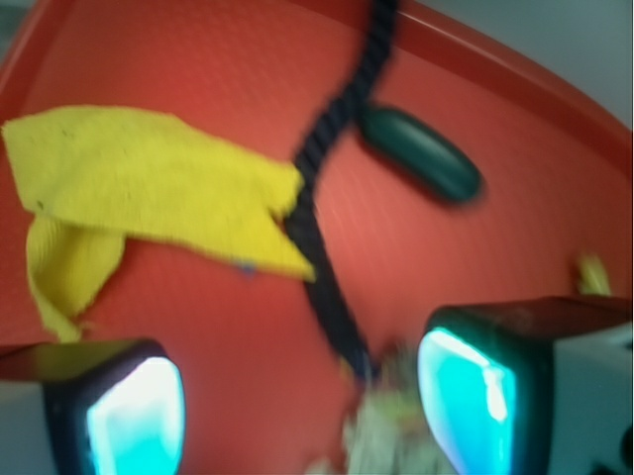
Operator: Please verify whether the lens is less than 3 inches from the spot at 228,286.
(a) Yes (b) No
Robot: b
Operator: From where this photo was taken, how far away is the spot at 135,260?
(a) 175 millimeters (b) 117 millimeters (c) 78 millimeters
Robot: a
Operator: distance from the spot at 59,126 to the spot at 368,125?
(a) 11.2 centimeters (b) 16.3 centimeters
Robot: b
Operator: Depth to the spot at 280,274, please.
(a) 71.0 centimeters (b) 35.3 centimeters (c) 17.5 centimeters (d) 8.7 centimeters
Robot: c
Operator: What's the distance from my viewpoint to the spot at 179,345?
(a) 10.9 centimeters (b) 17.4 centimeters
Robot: b
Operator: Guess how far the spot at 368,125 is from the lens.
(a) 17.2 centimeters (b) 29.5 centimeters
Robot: a
